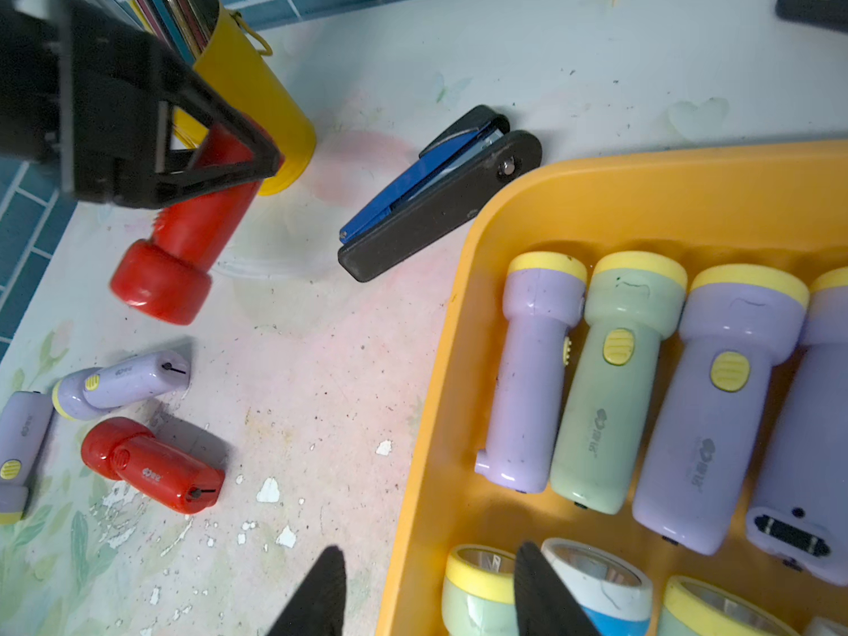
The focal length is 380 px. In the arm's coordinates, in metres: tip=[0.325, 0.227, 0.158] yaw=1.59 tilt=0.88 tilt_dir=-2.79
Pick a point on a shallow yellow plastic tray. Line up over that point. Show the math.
Shallow yellow plastic tray: pixel (812, 207)
Spot straight below the gripper: (514, 523)
Offset right in the picture ~ 0.148 m
Offset up in the picture ~ 0.127 m
Picture right, in the arm's axes = (cos(yaw), sin(yaw)) = (cos(1.59), sin(1.59)) = (-0.019, 1.000)
Picture up, in the arm's axes = (-sin(yaw), cos(yaw)) = (-1.000, -0.019)
Move = offset right * picture right + offset up * picture up = 0.148 * (-0.019, 1.000) + 0.127 * (-1.000, -0.019) = (-0.130, 0.146) m
New position = tip + move = (0.325, 0.227) + (-0.130, 0.146) = (0.195, 0.373) m
Distance to move = sqrt((-0.130)**2 + 0.146**2) = 0.195 m
Lined up to begin with (within 0.02 m)? 0.195 >= 0.02, so no
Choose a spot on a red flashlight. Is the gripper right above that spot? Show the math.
Red flashlight: pixel (125, 452)
Spot straight below the gripper: (514, 523)
Offset right in the picture ~ -0.297 m
Offset up in the picture ~ 0.042 m
Picture right, in the arm's axes = (cos(yaw), sin(yaw)) = (cos(1.59), sin(1.59)) = (-0.019, 1.000)
Picture up, in the arm's axes = (-sin(yaw), cos(yaw)) = (-1.000, -0.019)
Move = offset right * picture right + offset up * picture up = -0.297 * (-0.019, 1.000) + 0.042 * (-1.000, -0.019) = (-0.036, -0.298) m
New position = tip + move = (0.325, 0.227) + (-0.036, -0.298) = (0.289, -0.071) m
Distance to move = sqrt((-0.036)**2 + (-0.298)**2) = 0.300 m
Lined up (within 0.02 m)? 0.300 >= 0.02, so no
